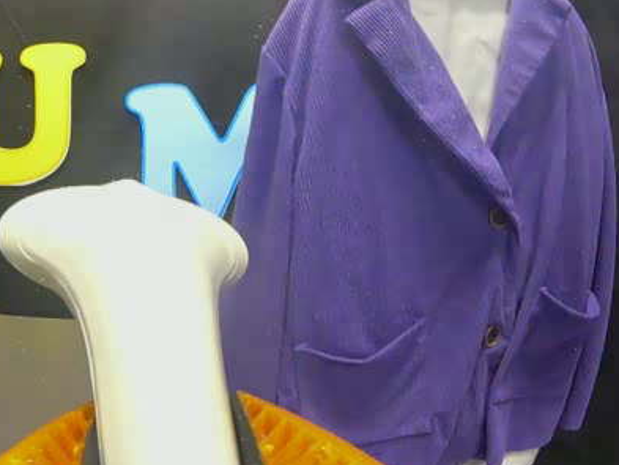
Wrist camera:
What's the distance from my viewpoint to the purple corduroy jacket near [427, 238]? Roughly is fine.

About 17in

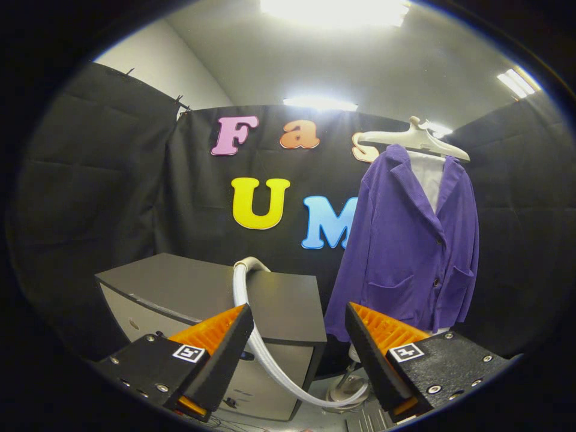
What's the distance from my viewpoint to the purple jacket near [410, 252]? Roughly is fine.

About 16in

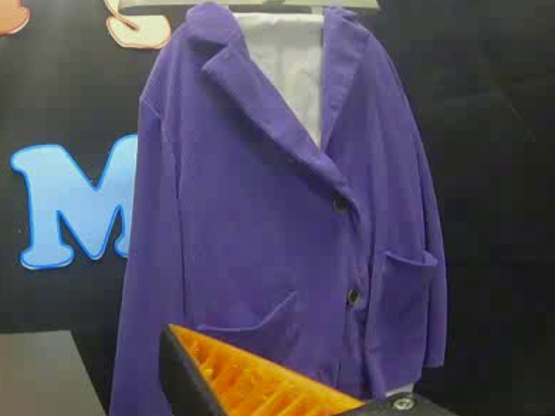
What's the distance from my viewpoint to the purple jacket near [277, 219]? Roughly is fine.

About 20in

